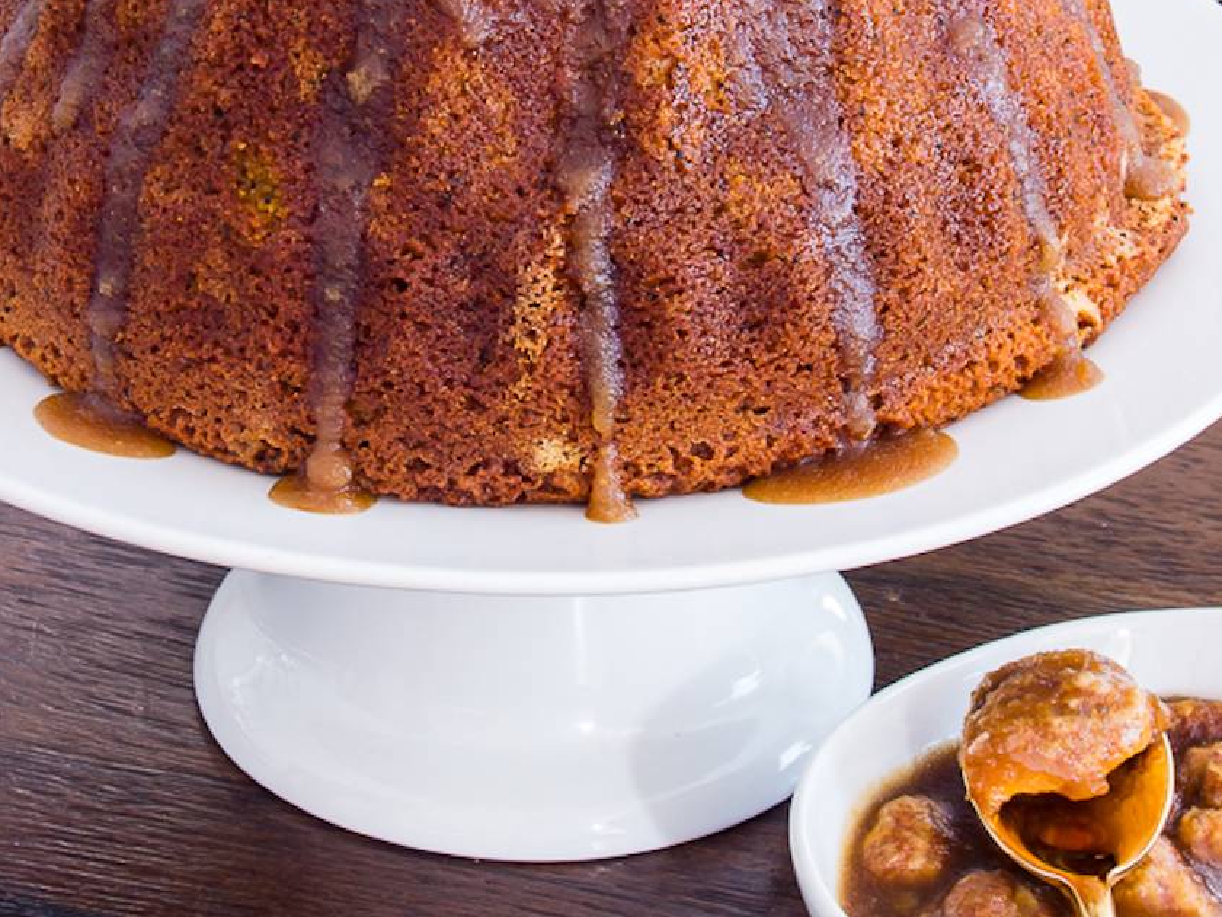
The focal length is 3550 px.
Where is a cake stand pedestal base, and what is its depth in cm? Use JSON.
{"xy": [530, 708], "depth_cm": 69.6}
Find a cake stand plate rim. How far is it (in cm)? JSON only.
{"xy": [515, 552], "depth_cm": 61.9}
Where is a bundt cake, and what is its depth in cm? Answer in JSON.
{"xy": [536, 48], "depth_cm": 63.4}
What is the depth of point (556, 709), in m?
0.696
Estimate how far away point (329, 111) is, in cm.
64.1
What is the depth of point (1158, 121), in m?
0.726
